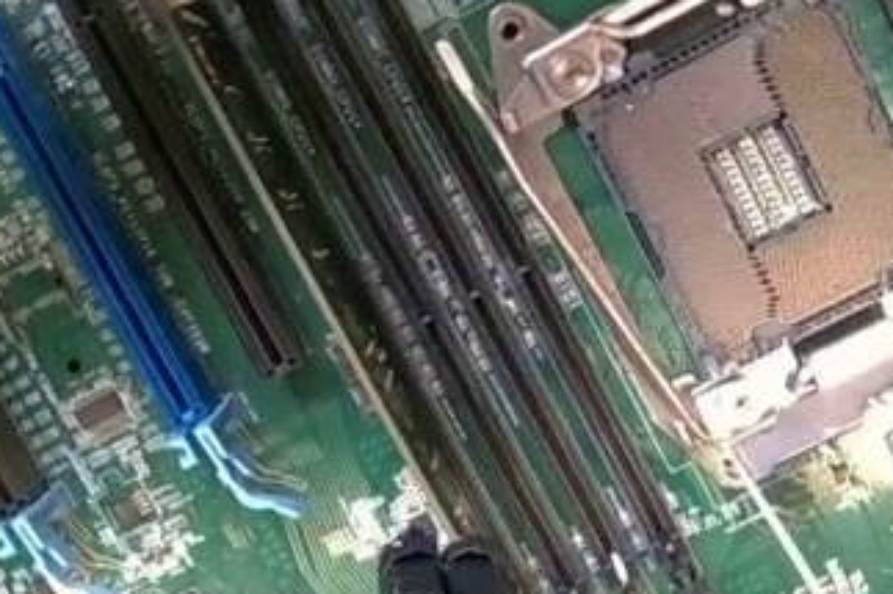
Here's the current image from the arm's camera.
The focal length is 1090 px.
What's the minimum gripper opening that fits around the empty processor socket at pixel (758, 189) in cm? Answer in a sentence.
Width-wise, the empty processor socket at pixel (758, 189) comes in at 4.8 cm.
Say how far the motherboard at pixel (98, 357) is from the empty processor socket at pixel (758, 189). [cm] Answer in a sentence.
The 3D distance between the motherboard at pixel (98, 357) and the empty processor socket at pixel (758, 189) comes to 13.2 cm.
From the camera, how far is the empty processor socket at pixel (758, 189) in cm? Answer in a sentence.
The distance from the camera to the empty processor socket at pixel (758, 189) is 20.2 cm.
